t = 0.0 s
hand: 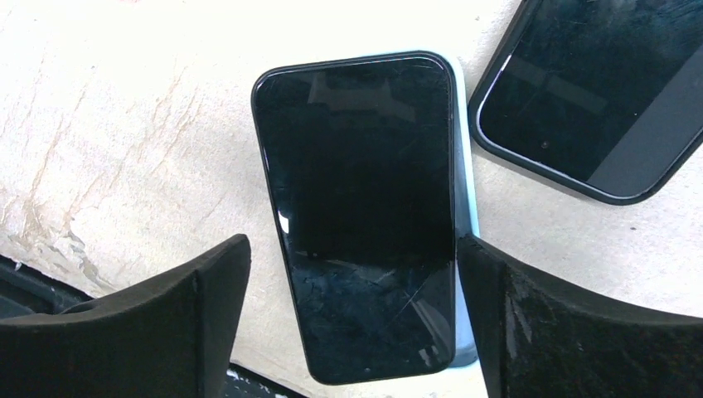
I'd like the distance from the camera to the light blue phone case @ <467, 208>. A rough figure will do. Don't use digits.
fifteen centimetres
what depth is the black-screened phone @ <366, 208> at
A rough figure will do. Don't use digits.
fourteen centimetres
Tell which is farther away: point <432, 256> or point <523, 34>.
point <432, 256>
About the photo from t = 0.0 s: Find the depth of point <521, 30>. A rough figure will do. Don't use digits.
twelve centimetres
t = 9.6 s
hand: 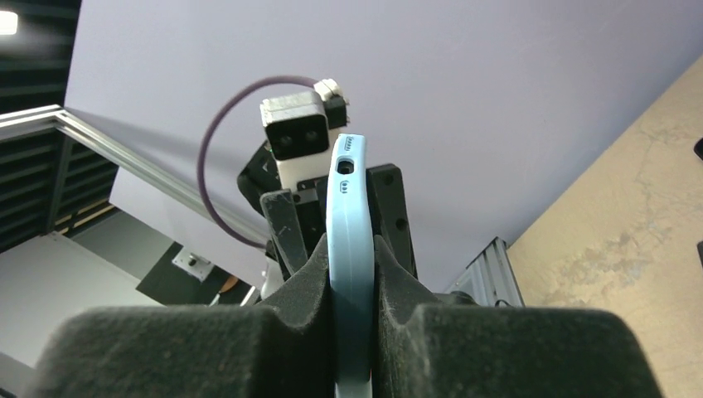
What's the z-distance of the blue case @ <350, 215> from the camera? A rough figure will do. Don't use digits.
ten centimetres
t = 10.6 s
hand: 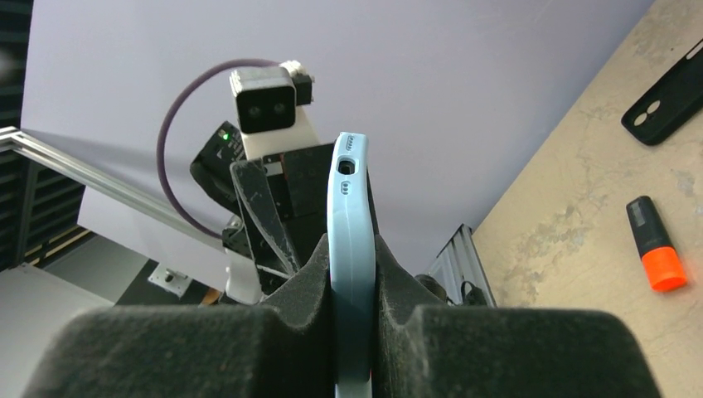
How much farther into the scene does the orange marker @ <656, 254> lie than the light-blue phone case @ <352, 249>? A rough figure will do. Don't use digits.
twenty-two centimetres
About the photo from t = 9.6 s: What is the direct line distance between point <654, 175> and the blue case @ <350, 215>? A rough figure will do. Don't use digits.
fifty-two centimetres
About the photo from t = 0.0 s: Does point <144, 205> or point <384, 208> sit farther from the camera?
point <144, 205>
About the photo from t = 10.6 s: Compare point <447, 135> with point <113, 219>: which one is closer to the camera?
point <447, 135>
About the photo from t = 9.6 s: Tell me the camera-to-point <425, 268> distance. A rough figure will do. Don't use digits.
seventy-nine centimetres
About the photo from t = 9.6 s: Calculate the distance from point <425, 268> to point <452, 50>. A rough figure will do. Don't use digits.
forty-four centimetres
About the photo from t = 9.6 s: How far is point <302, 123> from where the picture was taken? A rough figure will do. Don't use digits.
twenty-four centimetres
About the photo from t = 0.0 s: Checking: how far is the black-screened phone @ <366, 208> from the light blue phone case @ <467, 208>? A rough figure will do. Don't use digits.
four centimetres
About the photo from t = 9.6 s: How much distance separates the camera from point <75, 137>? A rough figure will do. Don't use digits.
seventy-seven centimetres
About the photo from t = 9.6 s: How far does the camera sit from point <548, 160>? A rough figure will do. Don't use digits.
sixty-three centimetres
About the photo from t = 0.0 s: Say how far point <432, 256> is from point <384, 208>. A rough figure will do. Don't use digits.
three centimetres
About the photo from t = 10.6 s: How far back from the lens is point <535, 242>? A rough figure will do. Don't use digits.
fifty-one centimetres
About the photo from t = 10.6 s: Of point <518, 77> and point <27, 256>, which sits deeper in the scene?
point <27, 256>
